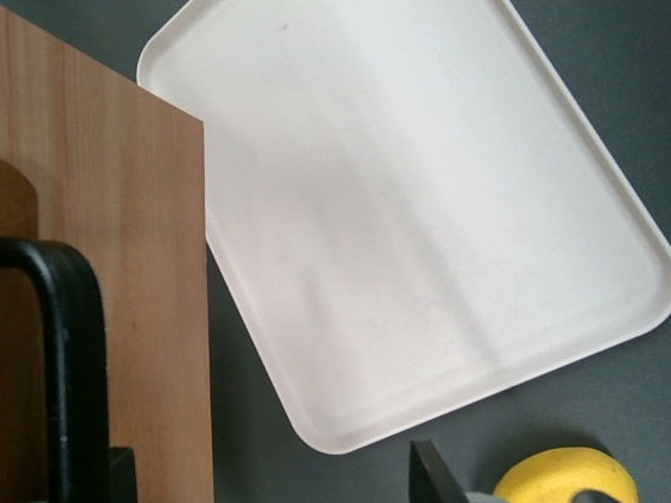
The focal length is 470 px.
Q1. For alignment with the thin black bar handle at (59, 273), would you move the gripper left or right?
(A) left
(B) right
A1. (A)

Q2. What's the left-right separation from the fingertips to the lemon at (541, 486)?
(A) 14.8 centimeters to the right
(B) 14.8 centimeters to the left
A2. (A)

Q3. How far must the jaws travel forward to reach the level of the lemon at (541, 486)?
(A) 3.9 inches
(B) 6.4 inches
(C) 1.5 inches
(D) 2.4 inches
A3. (A)

